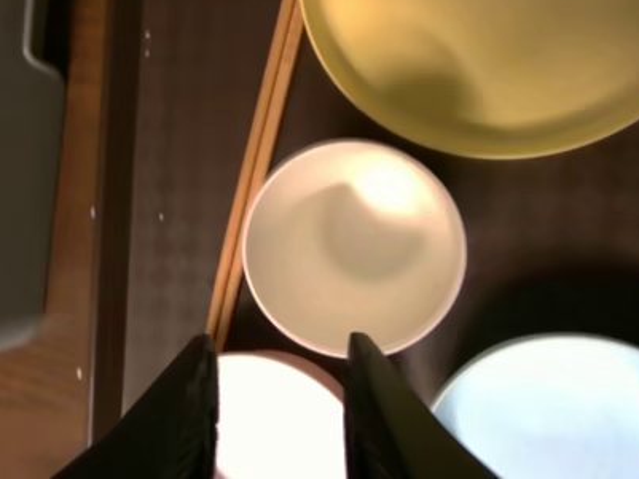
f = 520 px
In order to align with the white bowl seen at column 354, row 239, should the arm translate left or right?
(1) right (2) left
1
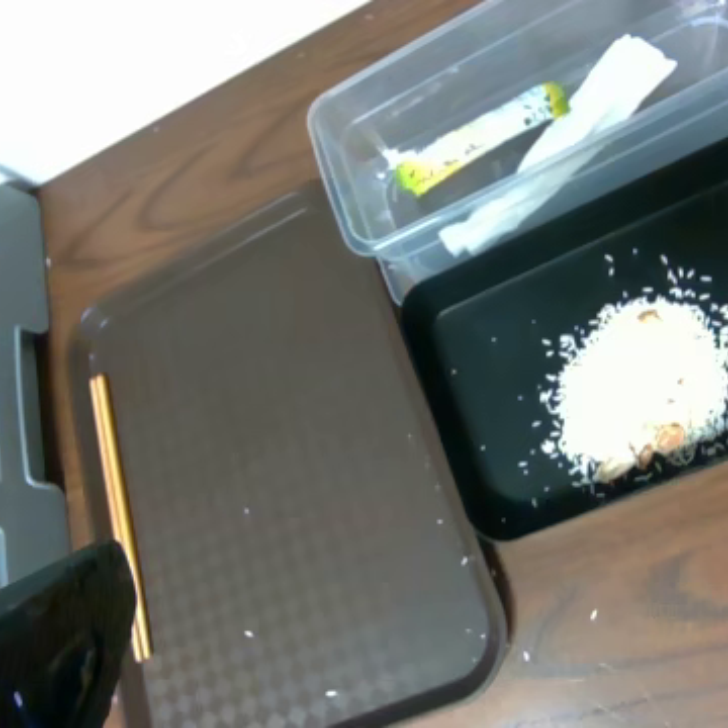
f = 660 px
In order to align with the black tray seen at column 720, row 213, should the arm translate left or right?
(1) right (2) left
1
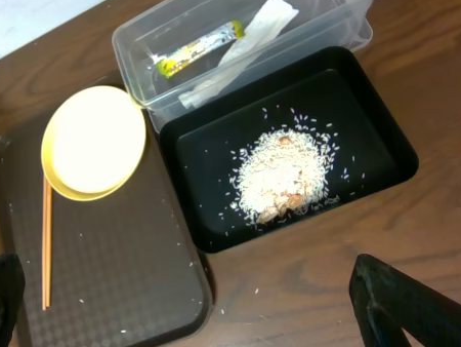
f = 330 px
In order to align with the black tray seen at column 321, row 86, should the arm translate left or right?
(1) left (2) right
2
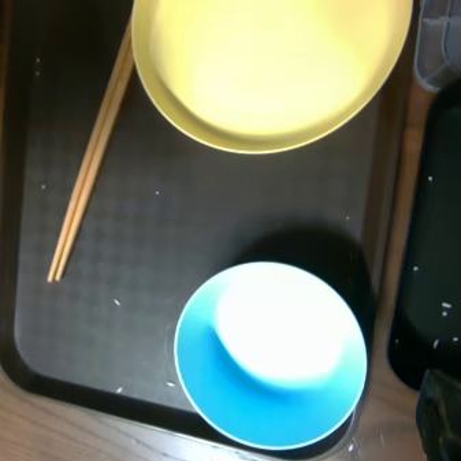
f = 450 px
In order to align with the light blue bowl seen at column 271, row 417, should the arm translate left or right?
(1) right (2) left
1
